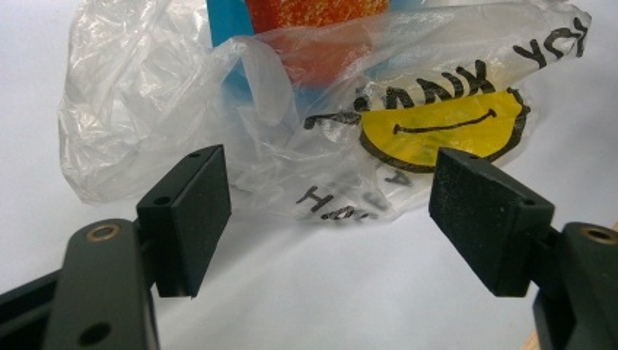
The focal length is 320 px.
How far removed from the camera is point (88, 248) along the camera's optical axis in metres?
0.064

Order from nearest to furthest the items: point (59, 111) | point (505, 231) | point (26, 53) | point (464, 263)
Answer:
point (505, 231)
point (464, 263)
point (59, 111)
point (26, 53)

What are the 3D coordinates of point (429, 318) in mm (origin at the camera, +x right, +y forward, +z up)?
(57, 149, -68)

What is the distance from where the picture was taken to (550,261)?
70 millimetres

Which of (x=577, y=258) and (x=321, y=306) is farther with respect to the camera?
(x=321, y=306)

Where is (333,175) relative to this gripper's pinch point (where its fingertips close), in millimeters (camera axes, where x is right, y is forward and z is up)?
(5, 74, 7)

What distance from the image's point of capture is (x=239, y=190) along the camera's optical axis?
0.174 m

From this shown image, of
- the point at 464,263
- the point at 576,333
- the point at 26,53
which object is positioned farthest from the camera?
the point at 26,53

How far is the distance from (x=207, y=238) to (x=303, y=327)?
0.078 m

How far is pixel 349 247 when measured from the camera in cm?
16.4

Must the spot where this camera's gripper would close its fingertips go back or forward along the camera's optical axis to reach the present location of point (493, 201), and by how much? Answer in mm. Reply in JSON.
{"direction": "back", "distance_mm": 34}

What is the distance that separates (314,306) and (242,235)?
0.162 feet

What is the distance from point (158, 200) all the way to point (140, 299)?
0.026m

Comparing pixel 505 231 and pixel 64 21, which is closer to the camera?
pixel 505 231

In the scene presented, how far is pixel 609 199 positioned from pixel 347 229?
0.181m

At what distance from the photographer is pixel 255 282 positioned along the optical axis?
0.488 feet

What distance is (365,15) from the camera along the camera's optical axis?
0.527 feet

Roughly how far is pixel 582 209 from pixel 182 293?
0.238 meters

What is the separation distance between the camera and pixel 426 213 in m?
0.182

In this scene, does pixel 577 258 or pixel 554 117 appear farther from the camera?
pixel 554 117

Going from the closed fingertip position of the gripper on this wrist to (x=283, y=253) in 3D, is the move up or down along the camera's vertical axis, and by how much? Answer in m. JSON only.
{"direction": "down", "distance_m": 0.031}

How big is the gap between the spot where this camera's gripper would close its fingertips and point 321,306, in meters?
0.063

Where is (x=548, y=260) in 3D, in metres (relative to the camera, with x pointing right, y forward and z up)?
(0.053, 0.070, -0.019)

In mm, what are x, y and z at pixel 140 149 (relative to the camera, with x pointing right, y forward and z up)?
(-94, 177, 15)

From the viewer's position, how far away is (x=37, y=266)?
0.469ft

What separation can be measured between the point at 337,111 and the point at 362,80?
0.062ft

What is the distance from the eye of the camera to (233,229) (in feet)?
0.533
